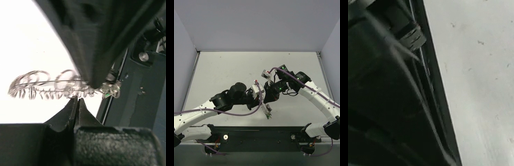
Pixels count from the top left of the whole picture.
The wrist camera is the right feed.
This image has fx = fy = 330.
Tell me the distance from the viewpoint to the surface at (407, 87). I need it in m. 0.100m.
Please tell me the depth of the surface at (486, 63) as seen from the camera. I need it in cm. 40.4cm.
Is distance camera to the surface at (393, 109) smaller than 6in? Yes.
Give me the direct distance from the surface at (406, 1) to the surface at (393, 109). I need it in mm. 419mm.
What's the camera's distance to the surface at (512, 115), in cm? 37.2cm.
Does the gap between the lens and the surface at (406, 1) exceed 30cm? Yes.
